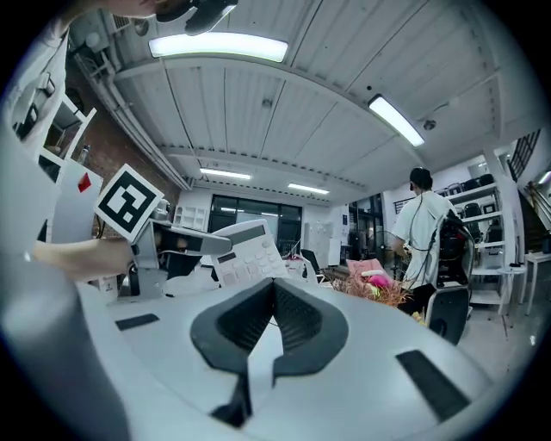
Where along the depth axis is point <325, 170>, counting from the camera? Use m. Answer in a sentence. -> Along the camera's viewing axis, point <325, 170> is 2.909 metres out.
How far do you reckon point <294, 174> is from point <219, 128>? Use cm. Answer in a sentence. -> From point <294, 174> to point <219, 128> it is 181.3 centimetres.
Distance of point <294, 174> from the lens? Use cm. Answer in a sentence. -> In camera coordinates, point <294, 174> has a depth of 293.4 centimetres.
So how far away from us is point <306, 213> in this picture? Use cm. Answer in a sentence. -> Measured from the camera, point <306, 213> is 443.7 centimetres away.
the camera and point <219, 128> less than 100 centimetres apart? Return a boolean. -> False
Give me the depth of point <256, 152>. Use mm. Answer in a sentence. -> The range from the camera to point <256, 152> is 2517 millimetres.
